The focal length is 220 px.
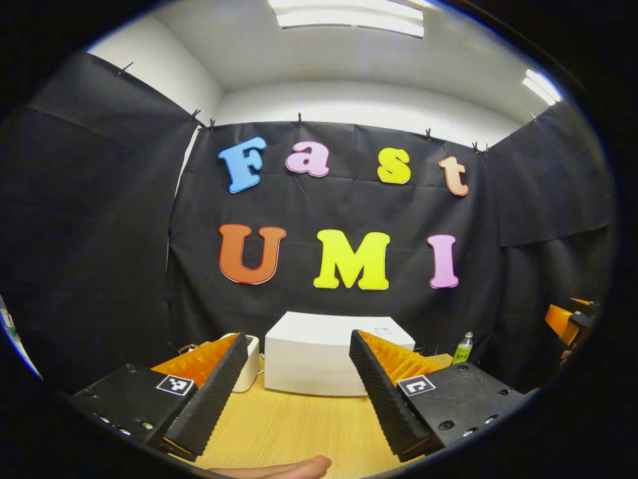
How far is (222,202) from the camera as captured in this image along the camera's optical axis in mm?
920

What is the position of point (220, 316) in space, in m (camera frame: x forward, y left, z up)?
(0.816, 0.431, -0.389)

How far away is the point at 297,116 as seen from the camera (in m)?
1.056

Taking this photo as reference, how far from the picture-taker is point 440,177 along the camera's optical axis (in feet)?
3.250

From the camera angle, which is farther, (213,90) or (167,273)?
(213,90)

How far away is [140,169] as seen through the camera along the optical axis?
0.641 m

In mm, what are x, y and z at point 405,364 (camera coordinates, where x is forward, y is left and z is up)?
(91, -49, -77)

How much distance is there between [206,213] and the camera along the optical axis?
89.6 cm

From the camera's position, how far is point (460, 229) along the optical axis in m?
0.928

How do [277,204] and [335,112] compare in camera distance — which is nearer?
[277,204]

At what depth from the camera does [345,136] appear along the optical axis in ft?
3.375

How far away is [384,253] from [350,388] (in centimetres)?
66.2

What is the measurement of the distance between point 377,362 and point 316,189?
939 mm

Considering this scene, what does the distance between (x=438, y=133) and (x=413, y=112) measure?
24.9 centimetres

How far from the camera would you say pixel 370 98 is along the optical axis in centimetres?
113.6

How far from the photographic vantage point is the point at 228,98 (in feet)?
3.662

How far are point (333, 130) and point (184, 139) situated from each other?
0.824 m

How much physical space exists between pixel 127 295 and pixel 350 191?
114.3cm

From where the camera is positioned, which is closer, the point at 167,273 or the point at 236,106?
the point at 167,273

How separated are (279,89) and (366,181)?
1037 millimetres

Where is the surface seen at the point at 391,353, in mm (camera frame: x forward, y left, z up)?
(106, -45, -77)
